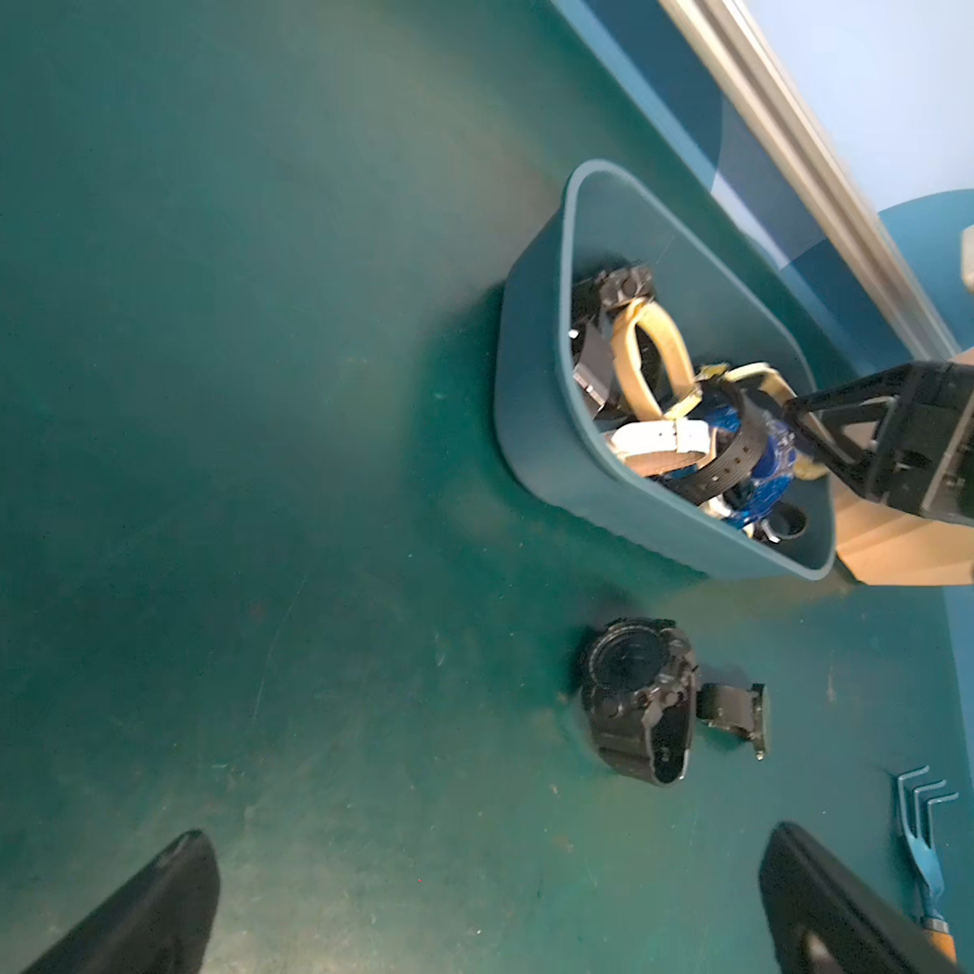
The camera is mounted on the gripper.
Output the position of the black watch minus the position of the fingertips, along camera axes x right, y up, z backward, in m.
(0.062, -0.031, -0.141)
